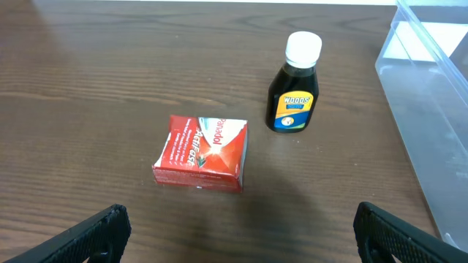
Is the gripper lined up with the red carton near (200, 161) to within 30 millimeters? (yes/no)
No.
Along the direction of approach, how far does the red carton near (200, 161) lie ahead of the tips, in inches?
4.5 inches forward.
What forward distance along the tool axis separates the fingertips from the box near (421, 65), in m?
Approx. 0.184 meters.
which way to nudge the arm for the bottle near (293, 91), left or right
Right, judging by the image.
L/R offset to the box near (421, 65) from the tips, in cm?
About 19.7 centimeters to the right, I think.
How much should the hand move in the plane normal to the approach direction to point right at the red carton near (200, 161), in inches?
Go 1.3 inches to the left and 1.9 inches down.
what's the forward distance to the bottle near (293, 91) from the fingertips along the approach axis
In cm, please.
Around 15.8 centimeters to go.
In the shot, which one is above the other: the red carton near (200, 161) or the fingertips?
In the shot, the red carton near (200, 161) is above the fingertips.
